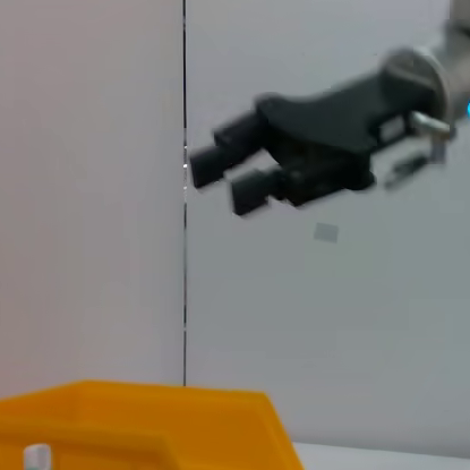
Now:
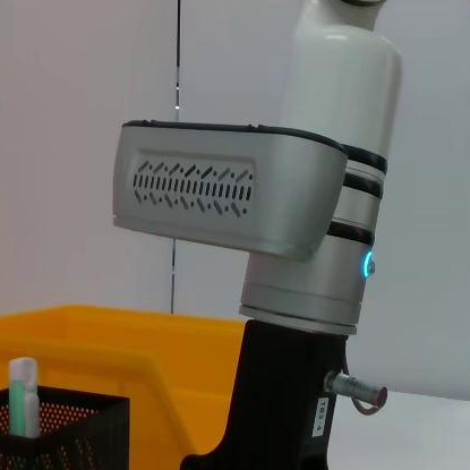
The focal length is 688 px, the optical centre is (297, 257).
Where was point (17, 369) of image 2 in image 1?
[32, 457]
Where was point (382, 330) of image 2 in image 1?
[396, 389]
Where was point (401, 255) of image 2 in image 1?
[411, 313]
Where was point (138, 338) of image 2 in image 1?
[151, 411]
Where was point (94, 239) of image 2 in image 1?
[106, 310]
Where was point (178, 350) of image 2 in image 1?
[191, 423]
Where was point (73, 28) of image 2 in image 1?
[82, 108]
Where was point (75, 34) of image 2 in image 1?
[84, 113]
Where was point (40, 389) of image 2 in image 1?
out of view
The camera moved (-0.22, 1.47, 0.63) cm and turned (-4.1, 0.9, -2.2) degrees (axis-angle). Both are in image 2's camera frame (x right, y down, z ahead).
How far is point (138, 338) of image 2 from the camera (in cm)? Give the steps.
Match in image 1: (151, 411)
Lens distortion: small
Corrected for the turn = (151, 411) rotated by (4.1, -0.9, 2.2) degrees = (137, 355)
Shift in y = 355 - 338 = 17 px
Pixels from centre = 355 - 257 = 98 px
Depth = (focal length * move down - pixels from centre * move ahead) / shift = (688 * 1.47 - 98 * 0.63) / 17 = (1011.36 - 61.74) / 17 = 949.62 / 17 = 55.9 cm
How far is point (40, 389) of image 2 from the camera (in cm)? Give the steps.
Match in image 1: out of view, so can't triangulate
Estimated depth: about 37.9 cm
